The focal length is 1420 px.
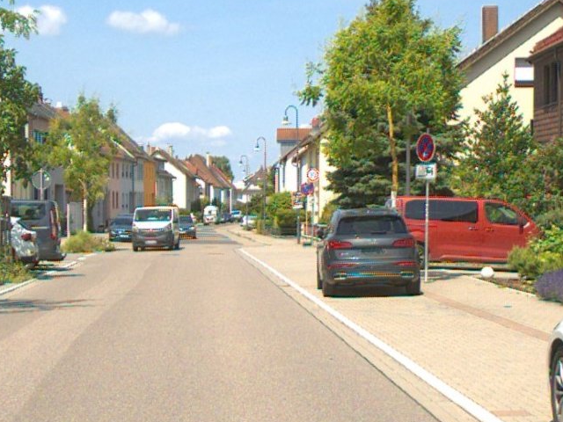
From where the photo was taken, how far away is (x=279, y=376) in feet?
45.4

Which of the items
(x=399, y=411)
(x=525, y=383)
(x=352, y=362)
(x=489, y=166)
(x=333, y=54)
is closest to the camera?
(x=399, y=411)

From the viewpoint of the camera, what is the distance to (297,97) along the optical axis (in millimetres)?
33287

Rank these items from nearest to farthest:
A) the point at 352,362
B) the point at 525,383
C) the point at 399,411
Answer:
the point at 399,411, the point at 525,383, the point at 352,362

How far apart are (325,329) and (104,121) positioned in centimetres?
4776

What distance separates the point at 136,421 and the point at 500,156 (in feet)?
113

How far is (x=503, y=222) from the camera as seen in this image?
125ft

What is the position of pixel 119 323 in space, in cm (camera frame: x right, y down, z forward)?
(-238, 156, 2073)

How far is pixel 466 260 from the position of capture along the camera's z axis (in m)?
37.8

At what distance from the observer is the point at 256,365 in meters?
14.9

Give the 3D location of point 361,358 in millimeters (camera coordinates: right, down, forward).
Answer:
(888, 1562, 15877)

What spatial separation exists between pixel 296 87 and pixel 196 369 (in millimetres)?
19298

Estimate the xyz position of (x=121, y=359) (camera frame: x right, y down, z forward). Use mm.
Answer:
(-1721, 1528, 15272)

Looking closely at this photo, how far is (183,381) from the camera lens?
43.8 feet

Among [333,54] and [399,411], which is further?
[333,54]

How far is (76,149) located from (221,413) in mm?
53644

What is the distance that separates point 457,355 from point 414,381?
2522 mm

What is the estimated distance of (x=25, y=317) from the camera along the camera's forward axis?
2205cm

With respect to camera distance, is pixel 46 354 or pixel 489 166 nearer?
pixel 46 354

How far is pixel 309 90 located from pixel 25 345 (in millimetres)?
17032

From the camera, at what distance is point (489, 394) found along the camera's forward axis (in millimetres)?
12503

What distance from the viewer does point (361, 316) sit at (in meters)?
22.1

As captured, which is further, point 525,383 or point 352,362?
point 352,362
